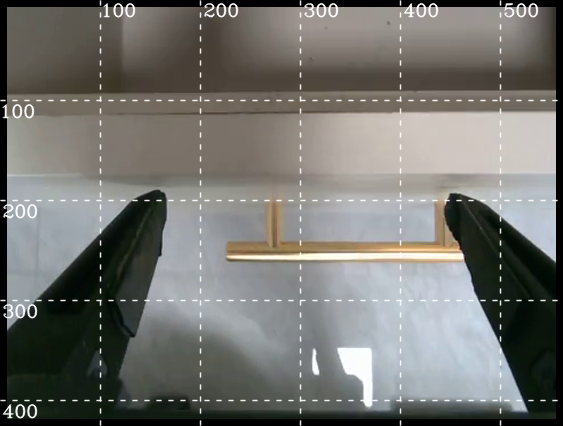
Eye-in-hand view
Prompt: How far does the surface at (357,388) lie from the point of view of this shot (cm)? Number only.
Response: 68.5

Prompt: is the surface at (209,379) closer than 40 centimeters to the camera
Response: no

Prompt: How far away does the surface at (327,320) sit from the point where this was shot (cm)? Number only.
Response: 66.6

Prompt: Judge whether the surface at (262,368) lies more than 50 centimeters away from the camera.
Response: yes

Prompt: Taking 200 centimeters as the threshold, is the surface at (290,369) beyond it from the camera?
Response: no

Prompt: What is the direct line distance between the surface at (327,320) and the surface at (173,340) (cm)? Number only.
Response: 28.3

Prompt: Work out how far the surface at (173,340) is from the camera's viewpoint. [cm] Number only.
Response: 68.4

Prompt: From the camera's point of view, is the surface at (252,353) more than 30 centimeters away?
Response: yes

